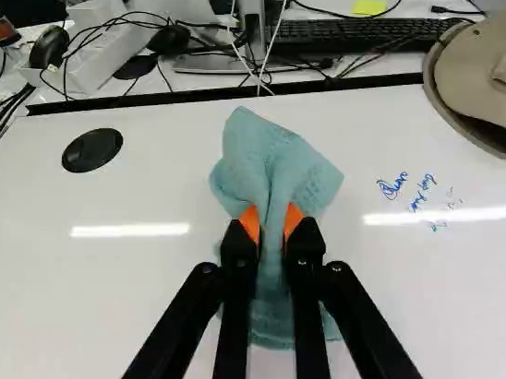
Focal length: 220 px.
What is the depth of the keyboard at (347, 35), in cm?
42.5
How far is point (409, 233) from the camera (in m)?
0.241
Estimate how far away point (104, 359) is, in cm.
18.7
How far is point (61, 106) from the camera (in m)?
0.398
